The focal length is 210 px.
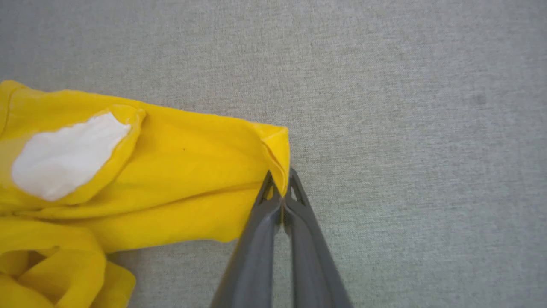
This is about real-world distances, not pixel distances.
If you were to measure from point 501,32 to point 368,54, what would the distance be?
0.300ft

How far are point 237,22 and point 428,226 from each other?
171mm

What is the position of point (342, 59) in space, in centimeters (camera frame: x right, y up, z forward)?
(4.2, 5.8, 13.0)

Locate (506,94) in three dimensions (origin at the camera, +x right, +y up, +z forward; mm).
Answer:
(140, 35, 120)

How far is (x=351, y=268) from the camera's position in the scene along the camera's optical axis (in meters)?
0.112

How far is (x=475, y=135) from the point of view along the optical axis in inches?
4.62

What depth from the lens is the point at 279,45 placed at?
136 mm

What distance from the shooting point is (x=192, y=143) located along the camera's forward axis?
121 millimetres

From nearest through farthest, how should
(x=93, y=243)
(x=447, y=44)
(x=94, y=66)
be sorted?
1. (x=93, y=243)
2. (x=447, y=44)
3. (x=94, y=66)

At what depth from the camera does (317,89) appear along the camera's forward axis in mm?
128

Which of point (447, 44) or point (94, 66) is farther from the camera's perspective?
point (94, 66)

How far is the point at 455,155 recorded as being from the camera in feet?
0.381

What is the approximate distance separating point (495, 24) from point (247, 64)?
16.5 centimetres

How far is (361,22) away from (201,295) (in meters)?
0.192

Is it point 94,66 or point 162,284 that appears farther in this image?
point 94,66

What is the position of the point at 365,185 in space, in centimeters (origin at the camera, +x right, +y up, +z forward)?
(5.1, -1.8, 11.7)

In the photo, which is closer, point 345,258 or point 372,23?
point 345,258

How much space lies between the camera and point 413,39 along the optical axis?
13.0 cm

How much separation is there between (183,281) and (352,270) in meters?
0.095

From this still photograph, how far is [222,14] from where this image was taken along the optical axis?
0.146 m

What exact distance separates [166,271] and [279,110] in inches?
4.53

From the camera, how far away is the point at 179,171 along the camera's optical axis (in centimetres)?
11.2

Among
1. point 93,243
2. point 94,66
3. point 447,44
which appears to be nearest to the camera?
point 93,243
